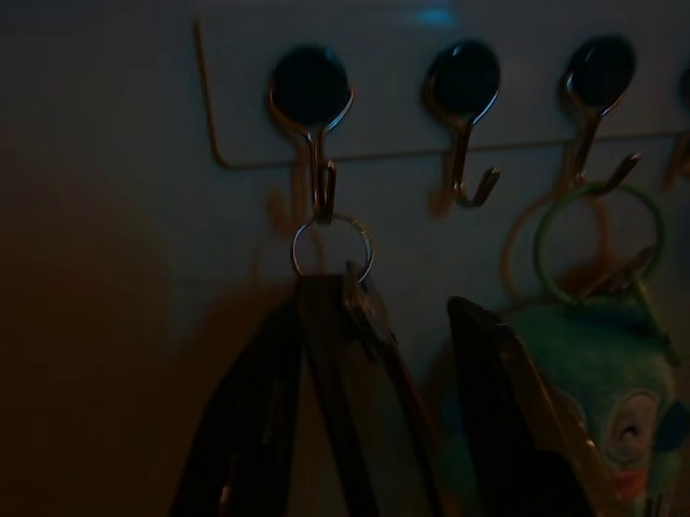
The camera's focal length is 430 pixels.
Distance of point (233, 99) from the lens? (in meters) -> roughly 0.108 meters
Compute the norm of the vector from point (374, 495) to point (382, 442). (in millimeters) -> roughly 9 millimeters
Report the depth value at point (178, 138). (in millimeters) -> roughly 109 millimeters
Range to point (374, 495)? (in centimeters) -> roughly 6.6 centimeters
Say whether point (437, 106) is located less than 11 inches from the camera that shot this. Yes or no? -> yes
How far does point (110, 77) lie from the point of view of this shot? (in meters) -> roughly 0.101 meters
